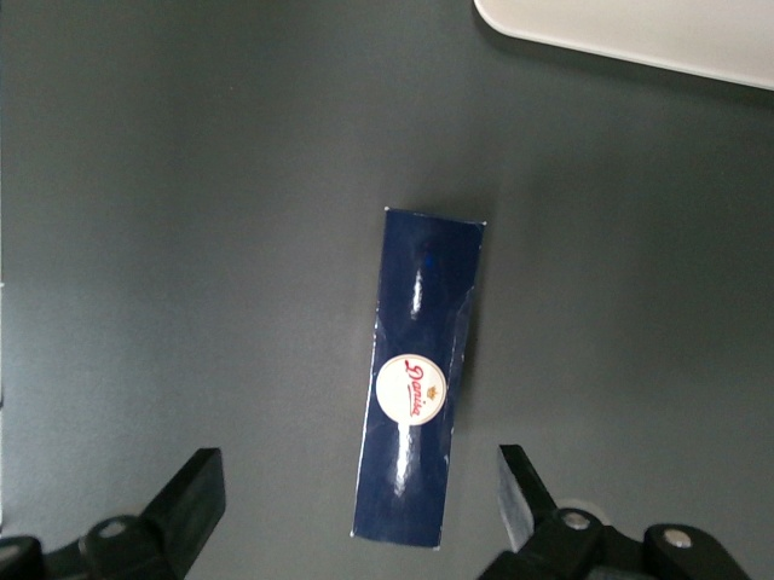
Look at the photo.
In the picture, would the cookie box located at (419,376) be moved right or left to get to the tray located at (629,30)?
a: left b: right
b
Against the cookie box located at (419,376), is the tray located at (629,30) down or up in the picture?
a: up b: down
a
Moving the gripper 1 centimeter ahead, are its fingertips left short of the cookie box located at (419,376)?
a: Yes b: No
a
